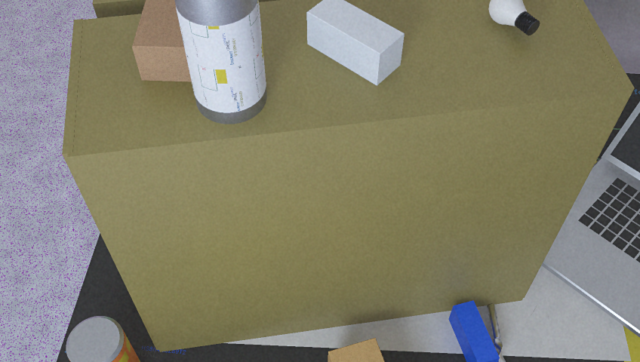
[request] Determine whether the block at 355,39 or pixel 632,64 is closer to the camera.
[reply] block at 355,39
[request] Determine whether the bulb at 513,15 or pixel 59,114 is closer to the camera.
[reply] bulb at 513,15
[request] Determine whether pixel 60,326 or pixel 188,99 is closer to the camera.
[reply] pixel 188,99
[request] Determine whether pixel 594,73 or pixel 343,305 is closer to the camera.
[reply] pixel 594,73
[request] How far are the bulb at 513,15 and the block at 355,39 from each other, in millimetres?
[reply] 162
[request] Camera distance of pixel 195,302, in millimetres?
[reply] 818
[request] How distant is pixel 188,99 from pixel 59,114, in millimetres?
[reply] 1624
